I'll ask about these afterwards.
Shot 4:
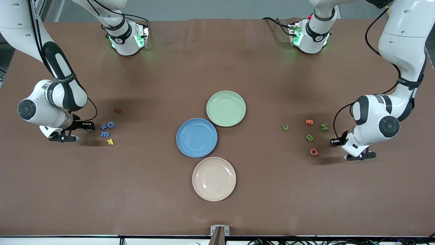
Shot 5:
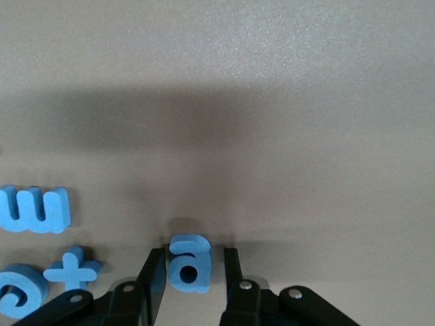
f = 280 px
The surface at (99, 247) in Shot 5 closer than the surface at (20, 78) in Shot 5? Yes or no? no
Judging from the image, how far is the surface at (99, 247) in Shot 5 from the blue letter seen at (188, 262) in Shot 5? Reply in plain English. The direct distance between the surface at (99, 247) in Shot 5 and the blue letter seen at (188, 262) in Shot 5 works out to 5.1 cm.
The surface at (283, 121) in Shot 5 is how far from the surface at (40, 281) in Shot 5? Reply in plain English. Measured point to point, the surface at (40, 281) in Shot 5 and the surface at (283, 121) in Shot 5 are 16.1 cm apart.
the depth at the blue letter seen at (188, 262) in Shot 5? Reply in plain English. The distance between the lens and the blue letter seen at (188, 262) in Shot 5 is 15.1 cm.
